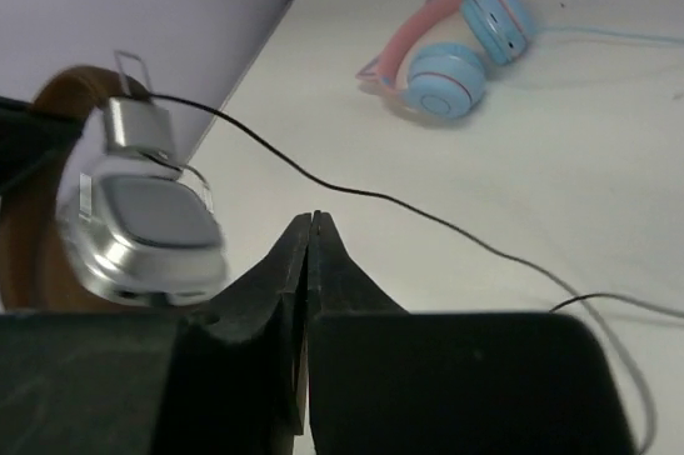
In this image, the brown headband sits on the gripper's left.
The lateral shift required before the jaws line up with the headphones @ [447, 80] is 0.122 metres right.
The brown headband appears at a camera distance of 0.290 metres.
